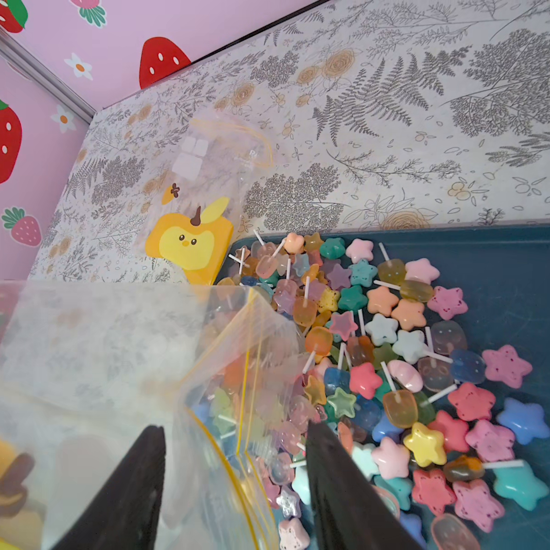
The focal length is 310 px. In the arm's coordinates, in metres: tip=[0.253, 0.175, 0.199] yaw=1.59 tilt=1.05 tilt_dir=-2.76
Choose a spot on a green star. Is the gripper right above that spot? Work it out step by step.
Green star: at (344, 399)
Going straight down, the gripper lands at: (360, 445)
Offset right in the image ≈ -0.004 m
Offset up in the image ≈ 0.029 m
Image right, in the arm's axes = (cos(yaw), sin(yaw)) = (cos(1.59), sin(1.59)) = (-0.019, 1.000)
Image up, in the arm's axes = (-sin(yaw), cos(yaw)) = (-1.000, -0.019)
Move = offset right * image right + offset up * image up = -0.004 * (-0.019, 1.000) + 0.029 * (-1.000, -0.019) = (-0.029, -0.005) m
Target = tip + move = (0.253, 0.175) + (-0.029, -0.005) = (0.224, 0.170) m
Distance to move = sqrt((-0.029)^2 + (-0.005)^2) = 0.029 m
Lined up (within 0.02 m)? 0.029 >= 0.02, so no
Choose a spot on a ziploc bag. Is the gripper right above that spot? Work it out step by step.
Ziploc bag: at (228, 153)
Going straight down, the gripper lands at: (360, 445)
Offset right in the image ≈ -0.119 m
Offset up in the image ≈ 0.340 m
Image right, in the arm's axes = (cos(yaw), sin(yaw)) = (cos(1.59), sin(1.59)) = (-0.019, 1.000)
Image up, in the arm's axes = (-sin(yaw), cos(yaw)) = (-1.000, -0.019)
Move = offset right * image right + offset up * image up = -0.119 * (-0.019, 1.000) + 0.340 * (-1.000, -0.019) = (-0.338, -0.125) m
Target = tip + move = (0.253, 0.175) + (-0.338, -0.125) = (-0.085, 0.050) m
Distance to move = sqrt((-0.338)^2 + (-0.125)^2) = 0.360 m
Lined up (within 0.02 m)? 0.360 >= 0.02, so no
